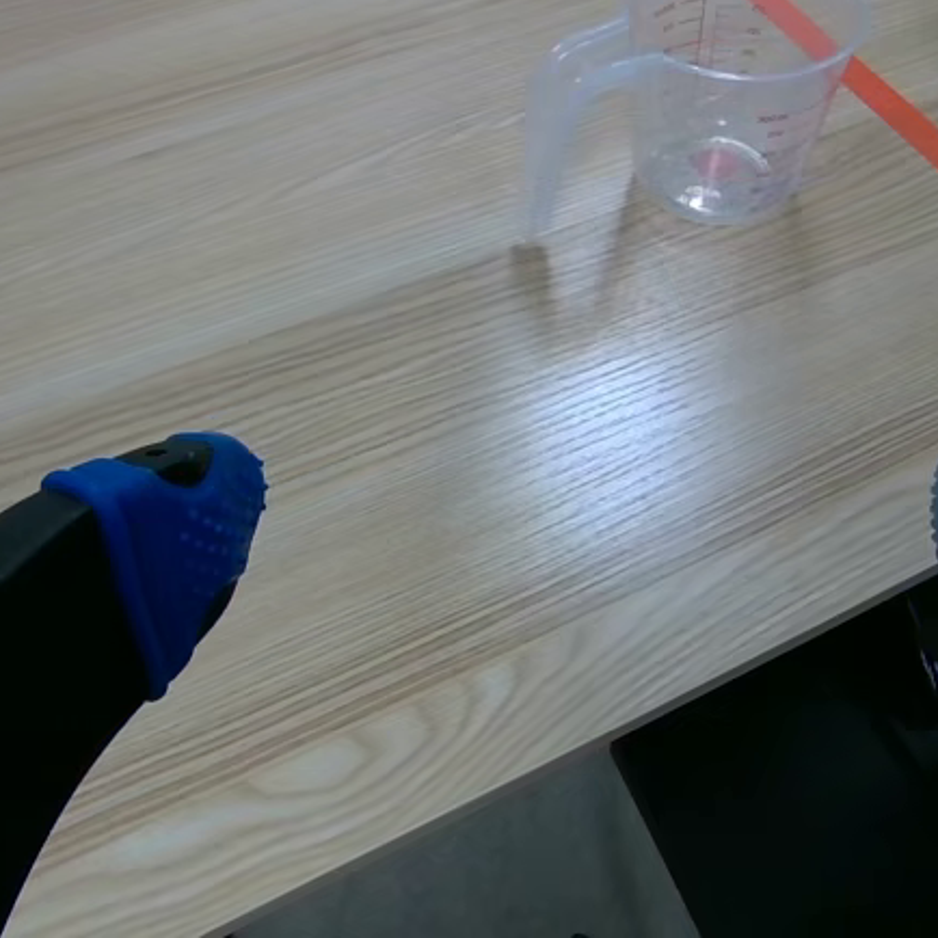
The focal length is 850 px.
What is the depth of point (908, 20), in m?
0.457
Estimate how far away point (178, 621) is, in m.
0.092
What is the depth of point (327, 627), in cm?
28.2
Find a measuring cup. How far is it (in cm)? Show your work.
Position in the image: (729, 96)
Opposite edges: (532, 94), (839, 75)
Size in the image = √((839 − 532)² + (94 − 75)²) = 308 px
True size ≈ 11.3 cm
Distance from the camera = focal length × true size ÷ size in the image = 850 × 11.3 ÷ 308 = 31.2 cm
